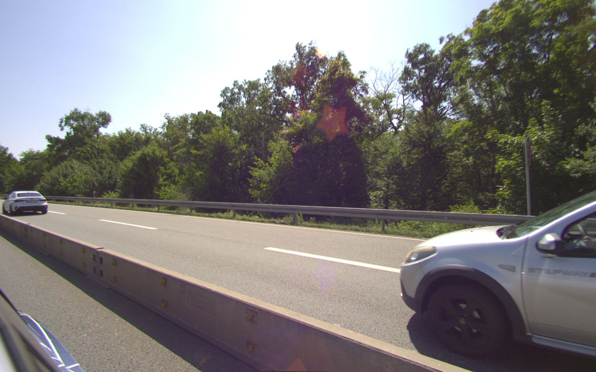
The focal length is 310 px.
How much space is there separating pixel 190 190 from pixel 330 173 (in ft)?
41.2

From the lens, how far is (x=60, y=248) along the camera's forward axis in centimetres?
628

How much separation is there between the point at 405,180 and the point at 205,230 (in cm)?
1548

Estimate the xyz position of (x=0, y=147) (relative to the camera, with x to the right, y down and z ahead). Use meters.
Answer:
(-70.33, -8.84, 74.44)

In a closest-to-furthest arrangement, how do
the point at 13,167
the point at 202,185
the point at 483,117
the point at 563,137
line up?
the point at 563,137 → the point at 483,117 → the point at 202,185 → the point at 13,167

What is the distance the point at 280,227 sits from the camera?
12.3 m

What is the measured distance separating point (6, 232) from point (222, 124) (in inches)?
780

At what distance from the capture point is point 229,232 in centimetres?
1088

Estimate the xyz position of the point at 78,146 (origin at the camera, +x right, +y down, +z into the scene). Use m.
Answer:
(-42.44, -7.48, 61.13)

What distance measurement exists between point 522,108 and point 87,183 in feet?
166

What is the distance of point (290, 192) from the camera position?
1855 cm

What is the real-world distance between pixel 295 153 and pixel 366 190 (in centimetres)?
511

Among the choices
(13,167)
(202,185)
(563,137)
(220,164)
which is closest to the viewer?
(563,137)

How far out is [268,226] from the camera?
12.6 m

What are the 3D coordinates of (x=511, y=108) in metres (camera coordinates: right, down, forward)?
(12.49, -4.24, 17.70)

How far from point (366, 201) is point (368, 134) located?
4.40 m

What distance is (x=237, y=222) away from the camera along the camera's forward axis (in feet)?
46.9

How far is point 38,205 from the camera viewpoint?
57.0 feet

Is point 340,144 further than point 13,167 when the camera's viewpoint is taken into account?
No

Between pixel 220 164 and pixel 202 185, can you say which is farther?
pixel 220 164

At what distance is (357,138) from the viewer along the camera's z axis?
2099 cm

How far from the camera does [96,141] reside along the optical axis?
218ft

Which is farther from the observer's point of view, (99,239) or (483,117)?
(483,117)
